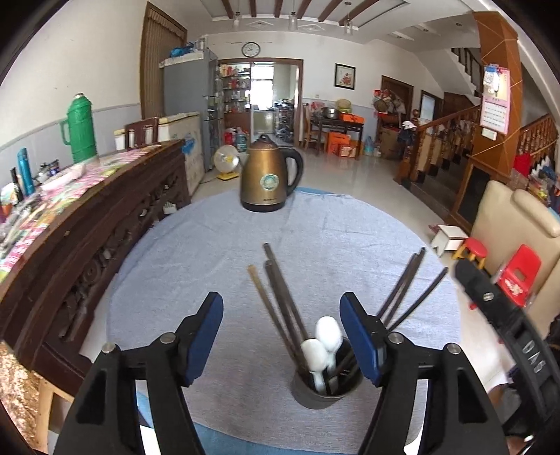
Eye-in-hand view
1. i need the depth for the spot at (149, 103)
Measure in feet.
Roughly 6.0 ft from the viewpoint.
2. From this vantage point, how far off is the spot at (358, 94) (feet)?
The camera is 12.2 ft from the spot at (358, 94).
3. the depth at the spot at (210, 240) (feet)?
1.8 ft or so.
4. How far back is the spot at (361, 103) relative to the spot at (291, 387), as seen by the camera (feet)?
I'd say 11.7 ft.
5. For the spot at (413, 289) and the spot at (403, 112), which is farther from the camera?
The spot at (403, 112) is the more distant one.
